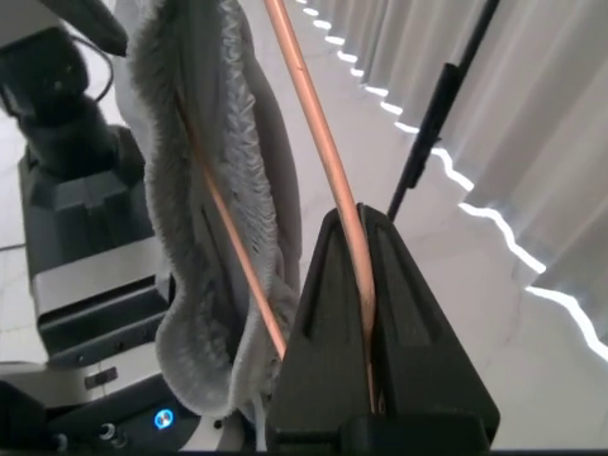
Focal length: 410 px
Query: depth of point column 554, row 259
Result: 133.9 centimeters
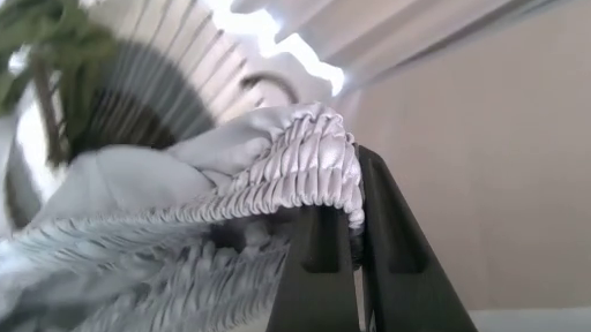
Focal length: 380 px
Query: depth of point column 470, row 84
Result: 106.6 centimeters
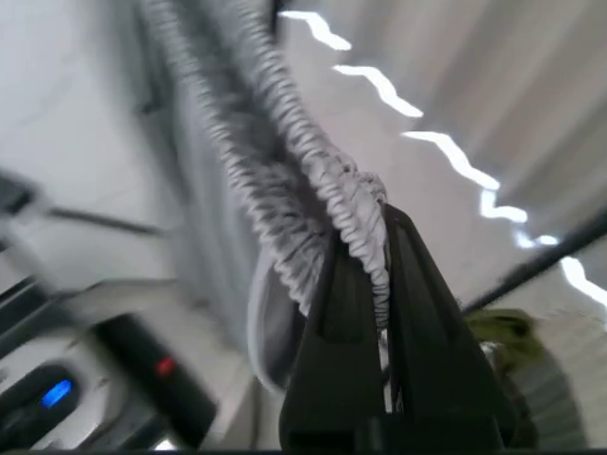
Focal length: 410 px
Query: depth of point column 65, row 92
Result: 136.3 centimeters
